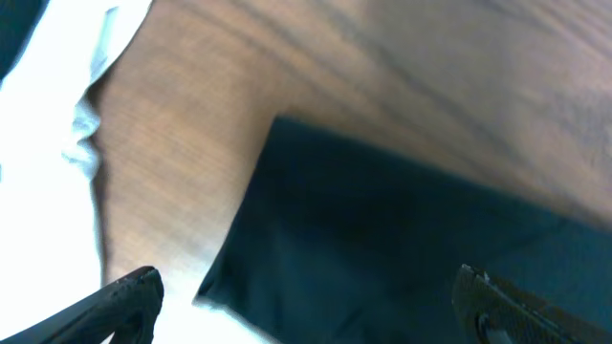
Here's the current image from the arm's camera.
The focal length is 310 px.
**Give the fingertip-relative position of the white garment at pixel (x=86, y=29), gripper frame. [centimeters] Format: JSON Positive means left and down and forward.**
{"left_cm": 10.9, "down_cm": -6.9, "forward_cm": 9.6}

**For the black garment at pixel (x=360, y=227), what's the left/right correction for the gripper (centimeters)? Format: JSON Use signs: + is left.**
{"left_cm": -2.8}

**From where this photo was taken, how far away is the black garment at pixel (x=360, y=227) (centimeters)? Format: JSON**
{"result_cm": 16.2}

